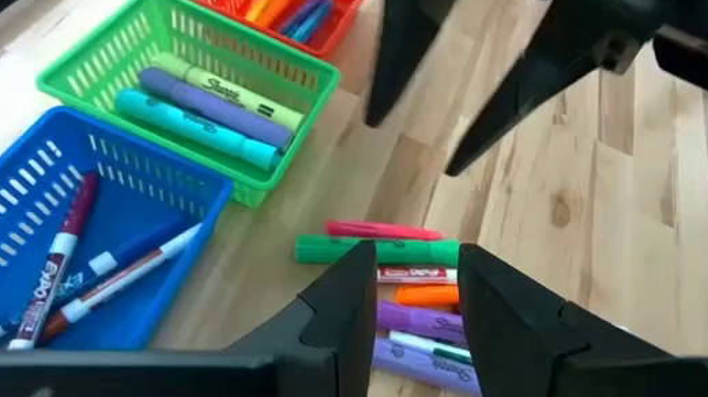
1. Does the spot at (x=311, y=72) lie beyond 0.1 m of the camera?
Yes
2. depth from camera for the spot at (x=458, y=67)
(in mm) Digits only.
421
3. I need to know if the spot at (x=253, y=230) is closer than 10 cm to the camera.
No
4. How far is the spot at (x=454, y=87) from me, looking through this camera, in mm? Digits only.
408
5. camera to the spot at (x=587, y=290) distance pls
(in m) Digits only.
0.334
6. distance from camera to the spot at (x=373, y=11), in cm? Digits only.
43.6
